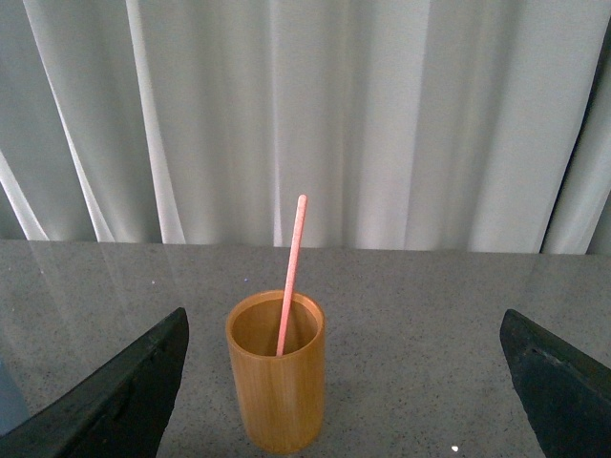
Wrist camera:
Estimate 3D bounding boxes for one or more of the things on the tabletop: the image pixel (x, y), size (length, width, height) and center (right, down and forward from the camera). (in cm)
1. orange cup: [281, 399]; [8.0, 8.0, 12.9]; [-2.4, 13.6, 34.4] cm

